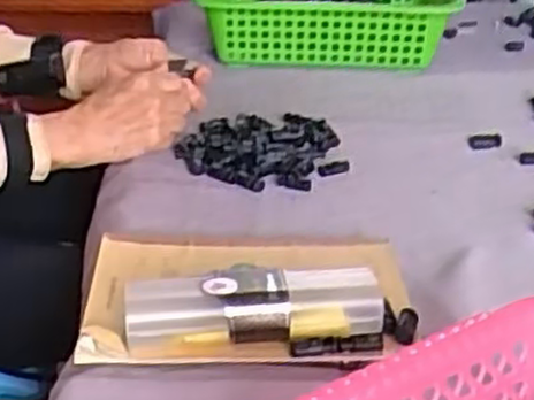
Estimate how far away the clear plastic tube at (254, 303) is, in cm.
52.9
